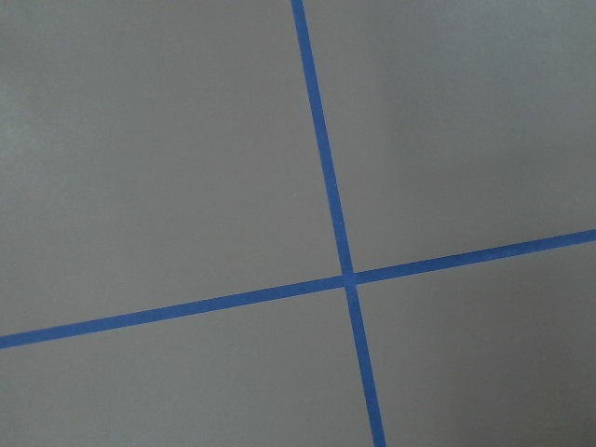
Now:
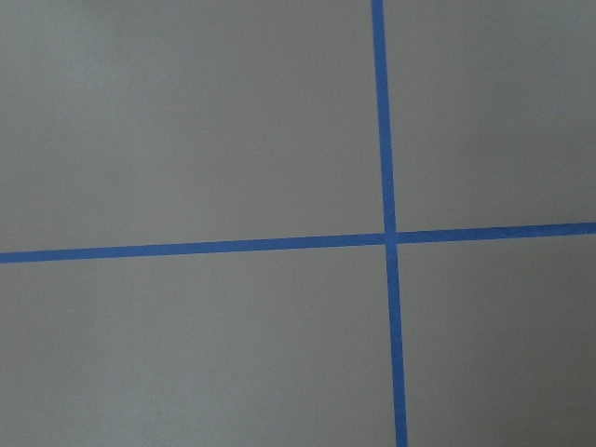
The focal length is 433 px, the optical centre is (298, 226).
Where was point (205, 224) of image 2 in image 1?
[150, 290]
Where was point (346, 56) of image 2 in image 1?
[282, 102]
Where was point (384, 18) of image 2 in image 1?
[314, 63]
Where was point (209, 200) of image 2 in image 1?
[153, 263]
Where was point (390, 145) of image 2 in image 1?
[336, 186]
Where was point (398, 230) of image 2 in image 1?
[355, 271]
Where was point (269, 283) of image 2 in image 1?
[227, 345]
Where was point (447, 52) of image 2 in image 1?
[379, 91]
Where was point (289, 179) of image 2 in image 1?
[237, 231]
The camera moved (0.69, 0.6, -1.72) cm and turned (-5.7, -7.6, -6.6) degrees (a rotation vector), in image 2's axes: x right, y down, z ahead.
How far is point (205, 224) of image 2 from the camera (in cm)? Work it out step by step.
Same point in image 1: (150, 290)
Lens distortion: small
Without the rotation = (150, 290) rotated by (5.7, 7.6, 6.6) degrees = (209, 232)
Parallax in y = 232 − 224 = 8 px, too small to triangulate
Depth ≈ 39.5 cm
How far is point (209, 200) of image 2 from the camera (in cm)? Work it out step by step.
Same point in image 1: (153, 263)
Lens distortion: small
Without the rotation = (153, 263) rotated by (5.7, 7.6, 6.6) degrees = (214, 206)
Parallax in y = 206 − 200 = 6 px, too small to triangulate
Depth ≈ 39.4 cm
